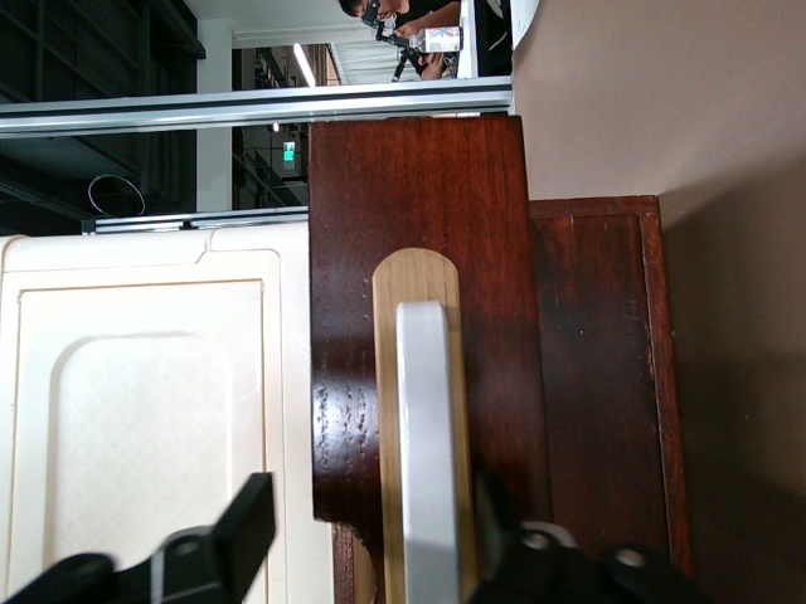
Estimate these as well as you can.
Prompt: Does the white bar handle near column 427, row 417 sit on the left-hand side of the gripper in this picture?
Response: No.

Prompt: How far away from the viewer does the white bar handle near column 427, row 417 sit, in centimeters? Round it. Digits only.
Response: 13

